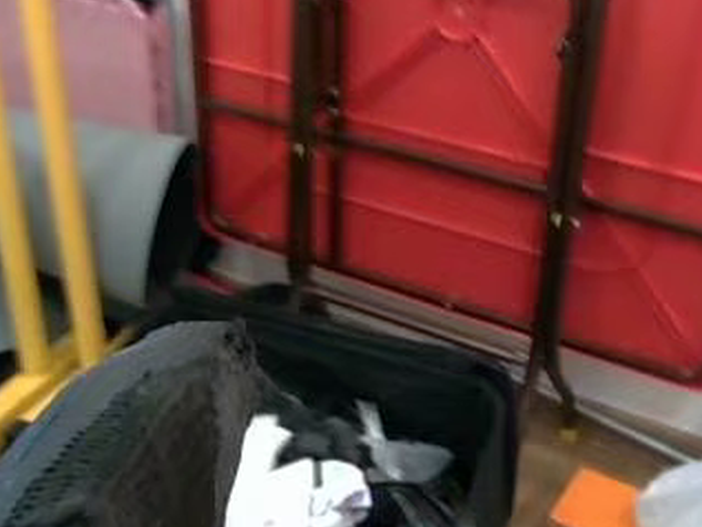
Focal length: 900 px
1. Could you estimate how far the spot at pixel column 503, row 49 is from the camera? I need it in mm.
1116 millimeters
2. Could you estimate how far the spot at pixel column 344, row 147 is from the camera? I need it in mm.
1303 millimeters
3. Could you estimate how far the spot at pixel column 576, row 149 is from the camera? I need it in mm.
1056 millimeters
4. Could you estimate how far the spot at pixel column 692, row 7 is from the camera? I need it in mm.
979 millimeters
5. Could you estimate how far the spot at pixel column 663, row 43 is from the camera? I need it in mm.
1011 millimeters
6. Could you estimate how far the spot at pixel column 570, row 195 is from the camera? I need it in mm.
1084 millimeters
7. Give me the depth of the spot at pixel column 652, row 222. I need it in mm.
1105 millimeters
